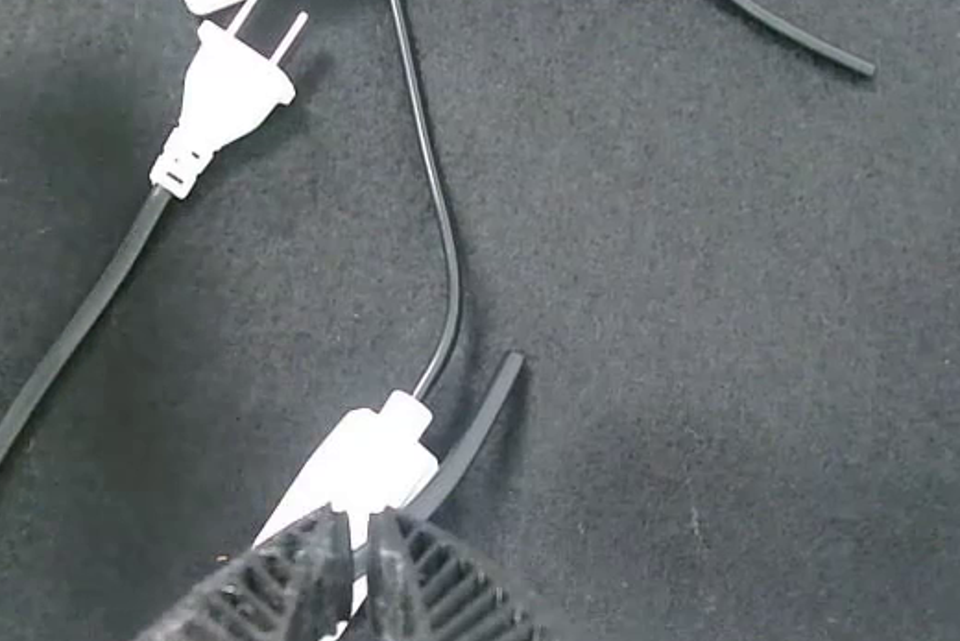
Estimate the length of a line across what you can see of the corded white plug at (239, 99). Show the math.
True size ≈ 2.1 cm
Endpoints: (185, 82), (270, 110)
Size in the image = √((270 − 185)² + (110 − 82)²) = 89 px
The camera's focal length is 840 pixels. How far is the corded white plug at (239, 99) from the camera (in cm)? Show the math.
Distance = focal length × true size ÷ size in the image = 840 × 2.1 ÷ 89 = 19.8 cm
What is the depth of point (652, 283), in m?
0.199
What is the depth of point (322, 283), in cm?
20.1
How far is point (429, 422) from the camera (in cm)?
19.6
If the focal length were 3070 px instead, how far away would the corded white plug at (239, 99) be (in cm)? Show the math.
Distance = focal length × true size ÷ size in the image = 3070 × 2.1 ÷ 89 = 72.4 cm
